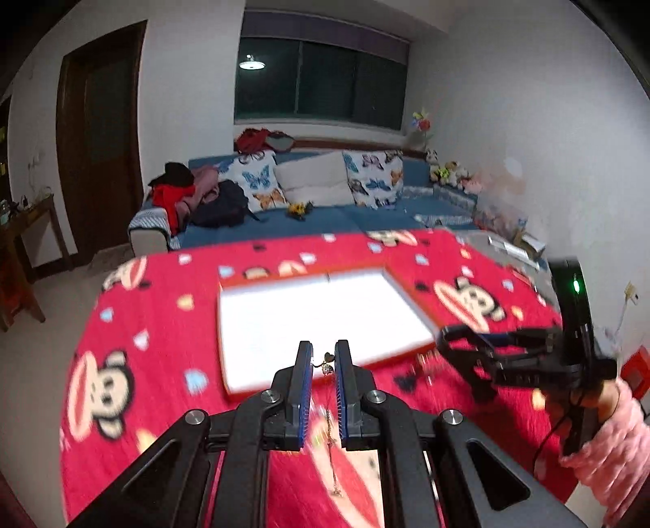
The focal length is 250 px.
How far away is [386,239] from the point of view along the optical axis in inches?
23.98

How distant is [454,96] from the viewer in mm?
1775

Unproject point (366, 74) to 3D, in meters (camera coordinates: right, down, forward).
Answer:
(0.479, -2.422, 2.138)

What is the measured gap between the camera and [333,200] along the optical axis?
5.974 feet

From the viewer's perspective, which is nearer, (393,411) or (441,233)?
(393,411)

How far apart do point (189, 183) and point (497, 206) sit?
90.94 inches

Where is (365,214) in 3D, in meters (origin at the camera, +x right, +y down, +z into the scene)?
(0.283, -0.488, 1.733)

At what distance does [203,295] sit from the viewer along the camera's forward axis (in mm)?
386

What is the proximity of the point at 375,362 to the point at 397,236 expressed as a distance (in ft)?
1.387

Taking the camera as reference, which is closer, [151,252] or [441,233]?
[441,233]

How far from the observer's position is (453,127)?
194.3 centimetres

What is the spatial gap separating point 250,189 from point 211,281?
1.384m

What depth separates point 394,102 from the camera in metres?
2.458

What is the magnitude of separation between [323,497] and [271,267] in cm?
38.9

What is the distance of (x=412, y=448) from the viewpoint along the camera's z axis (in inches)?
2.09

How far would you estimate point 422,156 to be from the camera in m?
2.360

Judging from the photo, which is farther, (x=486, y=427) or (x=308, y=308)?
(x=308, y=308)

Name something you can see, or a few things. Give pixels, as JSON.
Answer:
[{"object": "thin necklace", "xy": [326, 366]}]
